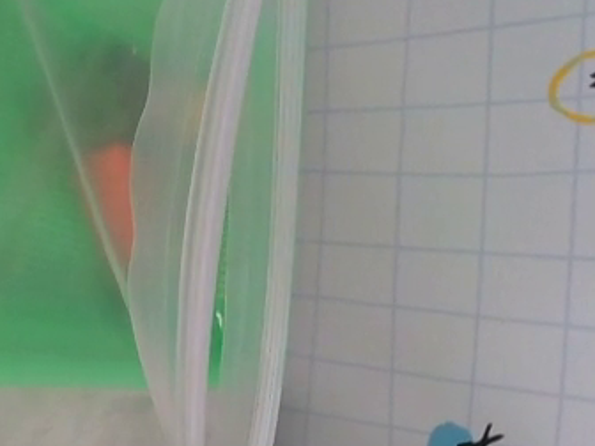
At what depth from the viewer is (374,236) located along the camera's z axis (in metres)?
0.778

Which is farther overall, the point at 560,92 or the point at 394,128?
the point at 394,128

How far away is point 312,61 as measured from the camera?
811 millimetres

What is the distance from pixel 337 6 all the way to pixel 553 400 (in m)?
0.469

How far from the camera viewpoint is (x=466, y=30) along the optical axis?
2.424 feet

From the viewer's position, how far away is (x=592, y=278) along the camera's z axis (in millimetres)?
690

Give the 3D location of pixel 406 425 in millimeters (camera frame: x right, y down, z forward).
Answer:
(117, 220, 762)

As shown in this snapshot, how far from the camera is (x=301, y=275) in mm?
817

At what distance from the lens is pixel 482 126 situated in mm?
732

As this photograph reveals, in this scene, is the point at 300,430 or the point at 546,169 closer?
the point at 546,169

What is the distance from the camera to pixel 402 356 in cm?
76.4

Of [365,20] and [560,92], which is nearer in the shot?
[560,92]

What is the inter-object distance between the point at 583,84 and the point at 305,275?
0.336 meters

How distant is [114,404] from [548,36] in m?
0.524

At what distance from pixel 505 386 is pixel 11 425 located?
1.608 feet

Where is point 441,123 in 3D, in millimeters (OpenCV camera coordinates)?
(144, -101, 749)

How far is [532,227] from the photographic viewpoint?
2.335 ft

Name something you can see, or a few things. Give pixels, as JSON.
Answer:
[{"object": "zipper", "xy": [222, 117]}]
